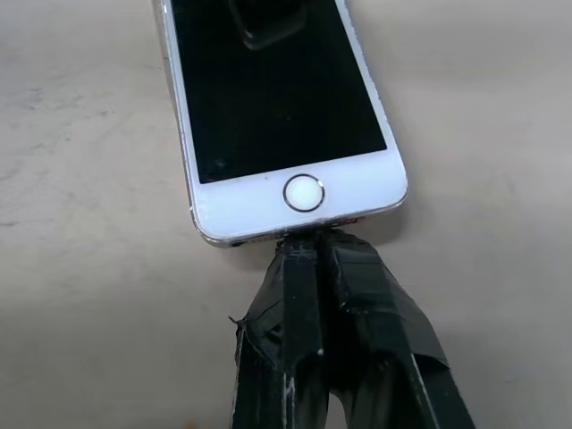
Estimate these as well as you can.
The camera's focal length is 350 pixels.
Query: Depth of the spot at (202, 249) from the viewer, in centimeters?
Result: 9.8
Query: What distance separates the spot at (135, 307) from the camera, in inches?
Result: 3.6
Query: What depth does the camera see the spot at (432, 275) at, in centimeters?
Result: 9.9
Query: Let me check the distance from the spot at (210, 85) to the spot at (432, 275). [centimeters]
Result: 8.2
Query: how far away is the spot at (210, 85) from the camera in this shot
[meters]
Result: 0.100
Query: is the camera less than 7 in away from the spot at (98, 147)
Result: Yes.
